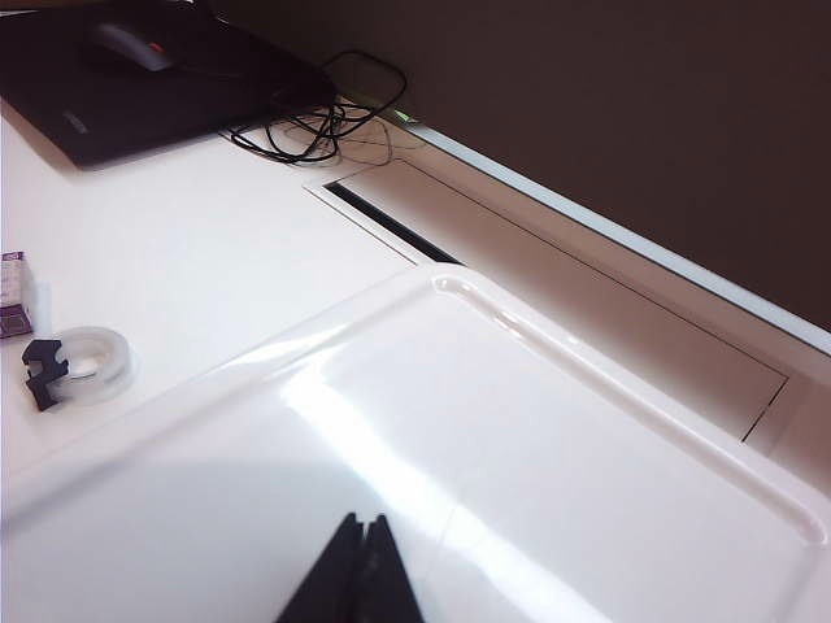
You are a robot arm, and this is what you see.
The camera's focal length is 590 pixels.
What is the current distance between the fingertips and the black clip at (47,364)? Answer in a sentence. The gap between the jaw tips and the black clip at (47,364) is about 11.5 in.
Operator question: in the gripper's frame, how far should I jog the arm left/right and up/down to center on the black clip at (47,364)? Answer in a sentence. Aligning the claw with the black clip at (47,364) in the gripper frame takes 7.7 in to the left and 4.3 in down.
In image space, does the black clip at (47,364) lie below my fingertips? No.
